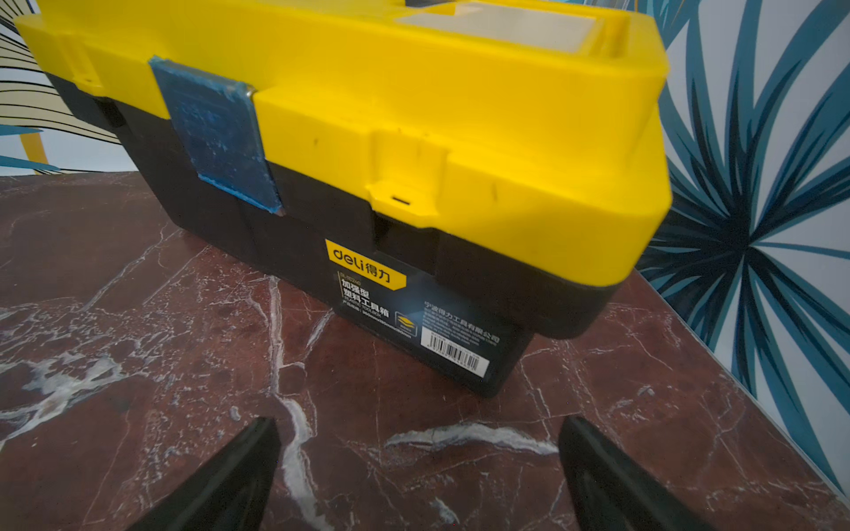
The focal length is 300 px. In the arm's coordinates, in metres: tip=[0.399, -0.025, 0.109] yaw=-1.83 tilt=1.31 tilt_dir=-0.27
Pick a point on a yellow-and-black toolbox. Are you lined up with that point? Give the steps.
Yellow-and-black toolbox: pixel (368, 137)
Where the gripper would land if it went straight down: (409, 507)
Gap right in the image ≈ -0.022 m
Gap up in the image ≈ 0.066 m
Image right, in the arm's axes = (cos(yaw), sin(yaw)) = (cos(-1.83), sin(-1.83)) = (-0.256, -0.967)
Image up, in the arm's axes = (-sin(yaw), cos(yaw)) = (0.967, -0.256)
Move = gap right × image right + gap up × image up = -0.022 × (-0.256, -0.967) + 0.066 × (0.967, -0.256) = (0.069, 0.004) m
New position = tip + move = (0.399, -0.025) + (0.069, 0.004) = (0.468, -0.021) m
Length of the move = √(0.069² + 0.004²) = 0.069 m
Lined up (within 0.02 m)? 0.069 ≥ 0.02, so no
